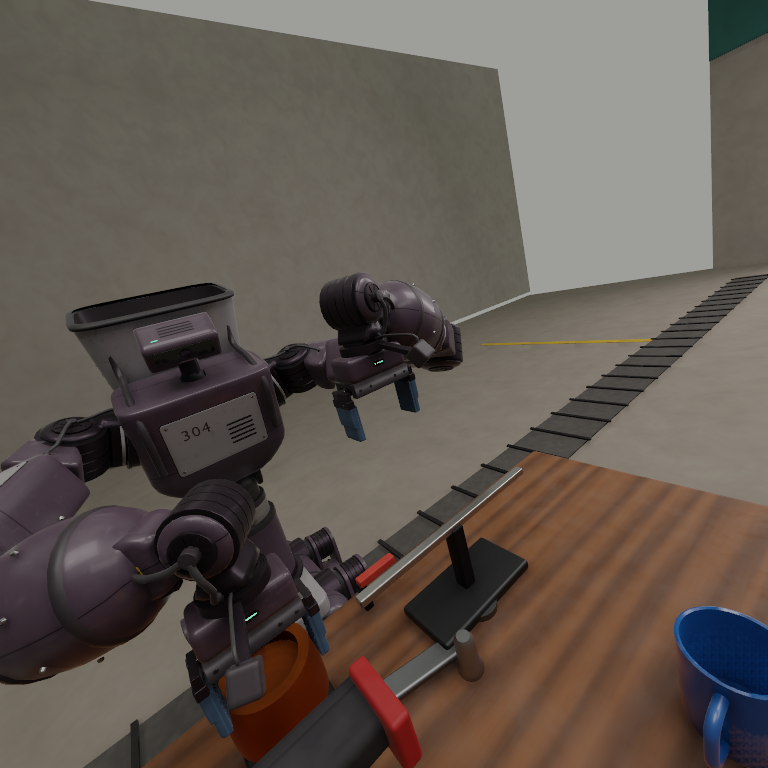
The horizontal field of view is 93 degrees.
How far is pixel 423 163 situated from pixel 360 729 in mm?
9600

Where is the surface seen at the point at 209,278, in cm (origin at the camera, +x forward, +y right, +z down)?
(585.4, -281.5, -170.2)

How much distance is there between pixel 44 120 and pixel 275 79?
3.491 meters

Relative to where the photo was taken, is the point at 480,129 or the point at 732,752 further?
the point at 480,129

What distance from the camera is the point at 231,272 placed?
19.815 ft

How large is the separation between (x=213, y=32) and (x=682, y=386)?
7936 mm

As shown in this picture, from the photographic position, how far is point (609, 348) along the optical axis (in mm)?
4111

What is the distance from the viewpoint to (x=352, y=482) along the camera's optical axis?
2710 mm

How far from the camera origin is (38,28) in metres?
4.543

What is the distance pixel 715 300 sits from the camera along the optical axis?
480.5 cm

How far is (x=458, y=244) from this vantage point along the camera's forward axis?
9054 millimetres

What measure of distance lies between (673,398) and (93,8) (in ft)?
26.788

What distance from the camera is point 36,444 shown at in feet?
2.065

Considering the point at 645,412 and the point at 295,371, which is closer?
the point at 295,371

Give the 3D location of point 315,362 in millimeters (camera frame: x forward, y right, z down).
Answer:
(865, -163, -51)

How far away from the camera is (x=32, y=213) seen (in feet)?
15.169

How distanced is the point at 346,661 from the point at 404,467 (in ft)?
7.251

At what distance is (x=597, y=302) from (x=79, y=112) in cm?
851.7

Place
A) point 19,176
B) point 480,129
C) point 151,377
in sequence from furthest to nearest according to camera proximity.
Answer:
point 480,129
point 19,176
point 151,377

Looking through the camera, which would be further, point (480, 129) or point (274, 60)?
point (480, 129)

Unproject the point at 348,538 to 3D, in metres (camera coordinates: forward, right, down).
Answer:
(2.103, -0.206, 0.895)

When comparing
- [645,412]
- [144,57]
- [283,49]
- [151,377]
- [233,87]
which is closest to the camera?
[151,377]

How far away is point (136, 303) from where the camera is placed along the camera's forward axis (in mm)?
948
